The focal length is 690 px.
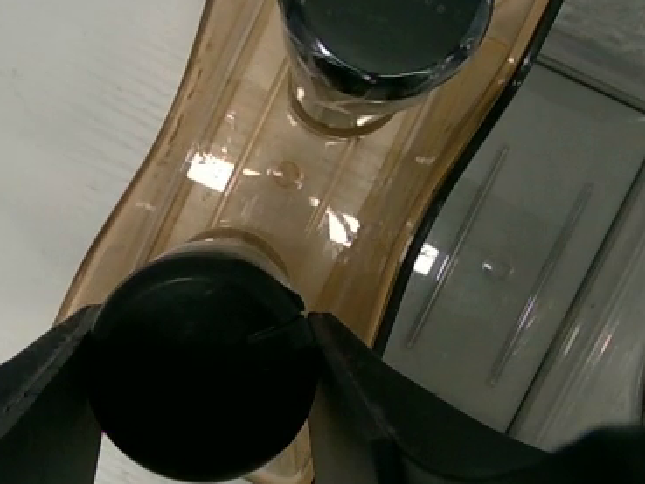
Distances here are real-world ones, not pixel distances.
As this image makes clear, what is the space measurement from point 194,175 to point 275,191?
0.093ft

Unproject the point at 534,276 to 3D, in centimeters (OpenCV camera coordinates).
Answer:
(7.3, 1.2, 24.9)

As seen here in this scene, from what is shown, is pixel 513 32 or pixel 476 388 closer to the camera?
pixel 513 32

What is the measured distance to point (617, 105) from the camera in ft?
0.81

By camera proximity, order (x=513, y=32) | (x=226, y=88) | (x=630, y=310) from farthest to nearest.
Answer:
1. (x=630, y=310)
2. (x=226, y=88)
3. (x=513, y=32)

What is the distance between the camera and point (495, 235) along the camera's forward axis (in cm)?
24.7

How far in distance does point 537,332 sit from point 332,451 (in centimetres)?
15.9

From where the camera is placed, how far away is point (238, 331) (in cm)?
11.7

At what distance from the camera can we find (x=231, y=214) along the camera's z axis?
0.24 meters

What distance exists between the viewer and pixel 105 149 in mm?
237

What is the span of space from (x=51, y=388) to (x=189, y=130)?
133mm

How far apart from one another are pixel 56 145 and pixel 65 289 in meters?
0.05

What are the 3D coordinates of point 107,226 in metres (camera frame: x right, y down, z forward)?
(-0.076, -0.006, 0.235)

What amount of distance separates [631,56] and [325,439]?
0.17 metres

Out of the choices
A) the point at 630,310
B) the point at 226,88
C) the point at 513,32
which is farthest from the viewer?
the point at 630,310

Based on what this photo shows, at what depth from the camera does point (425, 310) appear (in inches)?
9.70

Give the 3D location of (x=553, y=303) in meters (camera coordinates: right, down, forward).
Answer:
(0.080, 0.021, 0.250)

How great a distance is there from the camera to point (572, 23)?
0.21 metres

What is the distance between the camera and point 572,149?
0.25m

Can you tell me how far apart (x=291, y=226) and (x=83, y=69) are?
93mm

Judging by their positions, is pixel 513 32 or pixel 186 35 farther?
pixel 186 35

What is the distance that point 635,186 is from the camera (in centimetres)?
25.0
